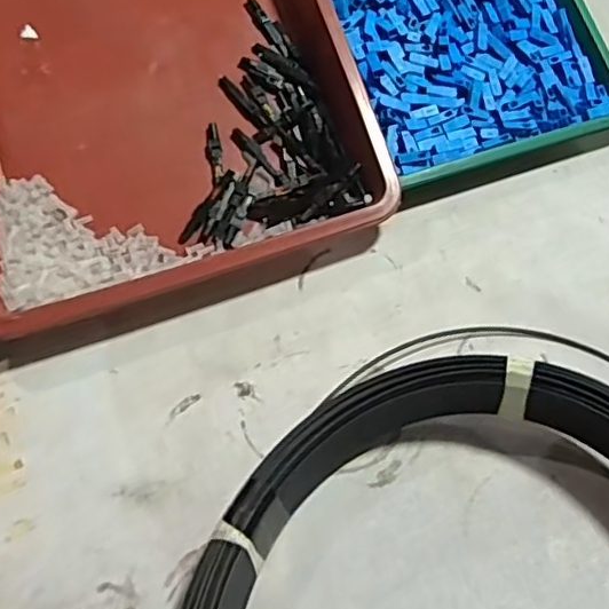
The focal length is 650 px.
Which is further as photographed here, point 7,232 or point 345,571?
point 7,232

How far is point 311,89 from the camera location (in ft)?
1.595

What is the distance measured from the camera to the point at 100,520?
387mm

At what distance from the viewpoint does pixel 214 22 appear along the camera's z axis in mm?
497

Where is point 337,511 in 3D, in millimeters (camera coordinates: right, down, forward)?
(22, 103, 378)

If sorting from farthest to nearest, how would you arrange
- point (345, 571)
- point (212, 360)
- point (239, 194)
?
point (239, 194)
point (212, 360)
point (345, 571)

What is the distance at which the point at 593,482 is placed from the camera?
370mm

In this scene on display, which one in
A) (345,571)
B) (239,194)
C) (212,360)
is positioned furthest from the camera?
(239,194)

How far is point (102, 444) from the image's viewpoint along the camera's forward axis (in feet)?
1.333

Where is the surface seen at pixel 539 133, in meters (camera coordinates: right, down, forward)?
(0.191, -0.138, 0.489)

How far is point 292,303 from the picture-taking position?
1.469ft

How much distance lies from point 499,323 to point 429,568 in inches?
5.93

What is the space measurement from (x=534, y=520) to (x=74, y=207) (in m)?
0.347

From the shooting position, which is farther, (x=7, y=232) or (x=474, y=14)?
(x=474, y=14)

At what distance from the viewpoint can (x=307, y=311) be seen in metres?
0.444

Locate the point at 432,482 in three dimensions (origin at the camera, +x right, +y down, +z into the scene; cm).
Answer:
(7.4, 9.3, 38.0)

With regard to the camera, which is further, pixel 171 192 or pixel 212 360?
pixel 171 192

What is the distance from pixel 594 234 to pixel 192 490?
0.315m

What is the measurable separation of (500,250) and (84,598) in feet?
1.009

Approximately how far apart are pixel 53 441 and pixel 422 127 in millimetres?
313

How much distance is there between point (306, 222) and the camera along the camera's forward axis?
0.460 metres

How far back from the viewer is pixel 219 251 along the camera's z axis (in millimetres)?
469
